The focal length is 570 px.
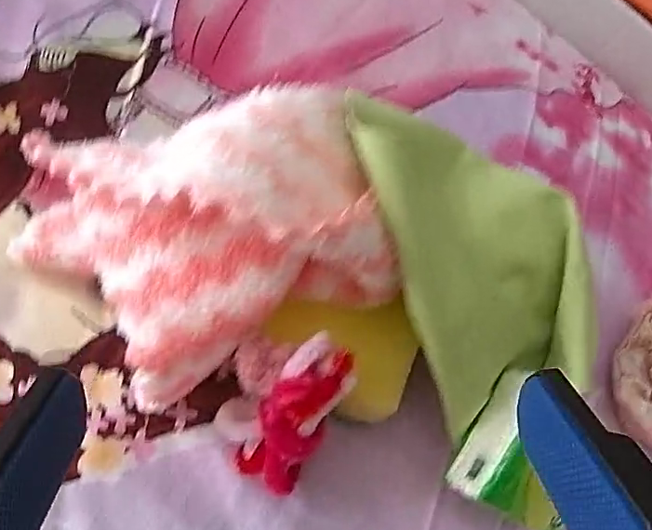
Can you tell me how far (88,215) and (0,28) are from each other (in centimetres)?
12.0

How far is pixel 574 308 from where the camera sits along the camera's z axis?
0.191 metres

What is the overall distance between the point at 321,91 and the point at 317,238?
49 mm

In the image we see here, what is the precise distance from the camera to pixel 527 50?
0.319 m

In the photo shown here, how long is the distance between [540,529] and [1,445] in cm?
19.0

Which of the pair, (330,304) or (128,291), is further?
(330,304)

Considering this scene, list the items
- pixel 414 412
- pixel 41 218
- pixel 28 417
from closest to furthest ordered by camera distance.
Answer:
pixel 28 417 → pixel 41 218 → pixel 414 412

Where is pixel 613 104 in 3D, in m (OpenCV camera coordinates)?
(0.190, -0.101, 0.332)

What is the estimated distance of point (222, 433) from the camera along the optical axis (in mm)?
192

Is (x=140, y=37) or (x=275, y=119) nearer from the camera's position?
(x=275, y=119)

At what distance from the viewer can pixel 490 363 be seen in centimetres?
18.5

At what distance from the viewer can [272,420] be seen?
6.61 inches

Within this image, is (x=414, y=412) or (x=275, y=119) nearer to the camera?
(x=275, y=119)

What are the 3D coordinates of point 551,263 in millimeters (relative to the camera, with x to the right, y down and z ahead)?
(82, 1, 198)

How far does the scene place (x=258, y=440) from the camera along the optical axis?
0.573ft

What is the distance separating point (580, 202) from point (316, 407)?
7.93 inches

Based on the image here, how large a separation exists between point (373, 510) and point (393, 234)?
0.351 feet

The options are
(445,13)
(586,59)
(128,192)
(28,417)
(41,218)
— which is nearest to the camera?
(28,417)

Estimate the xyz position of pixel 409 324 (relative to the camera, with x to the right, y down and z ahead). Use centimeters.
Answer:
(2.8, 2.1, 19.3)

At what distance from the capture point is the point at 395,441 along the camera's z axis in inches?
8.24

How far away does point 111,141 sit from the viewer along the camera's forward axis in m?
0.217

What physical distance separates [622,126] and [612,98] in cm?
2.5

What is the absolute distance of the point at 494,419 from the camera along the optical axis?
0.617 ft
